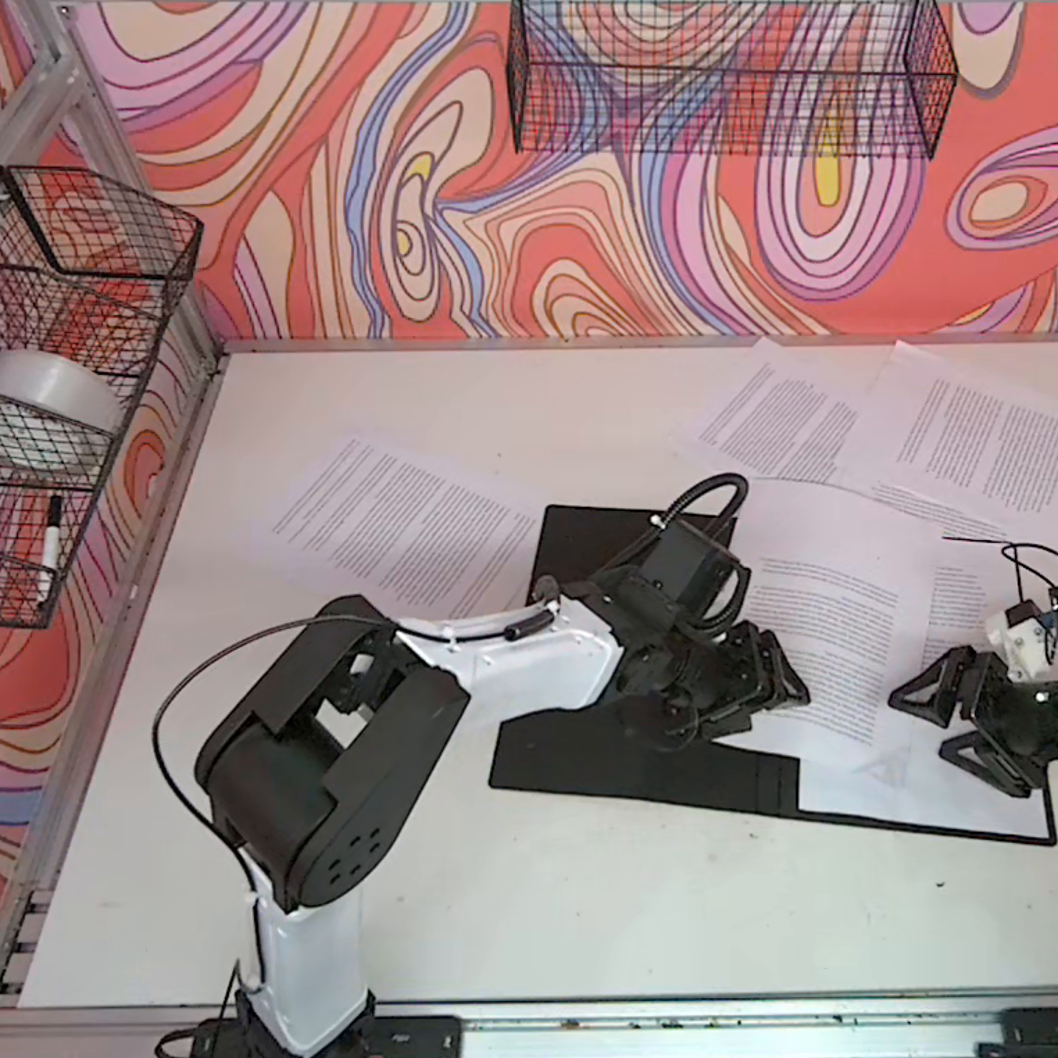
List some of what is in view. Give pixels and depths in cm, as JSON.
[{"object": "white tape roll", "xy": [31, 415], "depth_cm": 71.3}]
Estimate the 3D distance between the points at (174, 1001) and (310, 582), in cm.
37.6
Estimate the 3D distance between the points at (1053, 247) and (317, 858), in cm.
104.3
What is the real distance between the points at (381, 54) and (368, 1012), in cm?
82.4
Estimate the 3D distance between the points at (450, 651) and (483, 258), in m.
0.727
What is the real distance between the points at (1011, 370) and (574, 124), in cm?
60.1
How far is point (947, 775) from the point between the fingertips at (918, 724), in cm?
5.0
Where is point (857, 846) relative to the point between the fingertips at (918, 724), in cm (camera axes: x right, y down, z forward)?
-5.9, 9.7, -2.6
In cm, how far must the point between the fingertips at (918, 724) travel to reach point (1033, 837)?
12.7
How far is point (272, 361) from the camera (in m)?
1.263
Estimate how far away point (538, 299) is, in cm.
123.9
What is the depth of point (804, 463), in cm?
112.4
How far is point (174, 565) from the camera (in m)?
1.042
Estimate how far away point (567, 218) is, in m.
1.146
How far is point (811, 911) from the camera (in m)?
0.827
